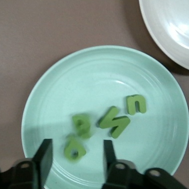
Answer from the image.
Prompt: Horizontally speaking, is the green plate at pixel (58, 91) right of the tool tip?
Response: no

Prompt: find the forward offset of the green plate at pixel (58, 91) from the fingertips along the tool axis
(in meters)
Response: 0.071 m

